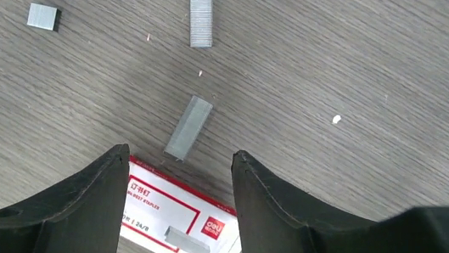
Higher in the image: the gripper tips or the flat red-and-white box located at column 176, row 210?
the gripper tips
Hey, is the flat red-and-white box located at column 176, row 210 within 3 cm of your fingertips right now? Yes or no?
no
